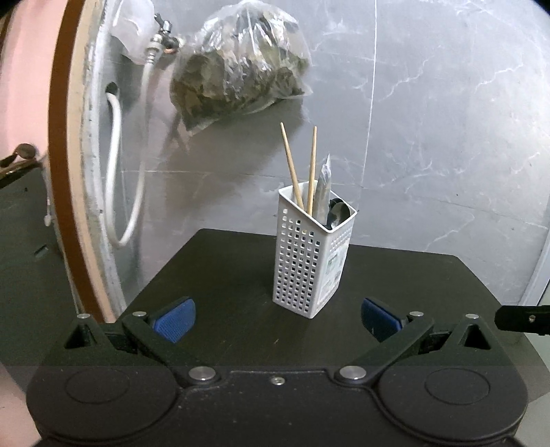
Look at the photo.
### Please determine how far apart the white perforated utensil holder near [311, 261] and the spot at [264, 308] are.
Roughly 4.4 in

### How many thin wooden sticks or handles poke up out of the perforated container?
There are two wooden sticks poking up out of it.

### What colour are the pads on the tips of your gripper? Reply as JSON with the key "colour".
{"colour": "blue"}

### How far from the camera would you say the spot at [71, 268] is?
Roughly 22.5 in

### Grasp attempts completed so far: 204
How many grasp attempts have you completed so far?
204 grasp attempts

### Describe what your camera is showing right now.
A white perforated holder with utensils in it stands on a dark surface in front of a grey marble-patterned wall, with a white hose and a hanging clear plastic bag behind it and my black gripper with blue pads in the foreground.

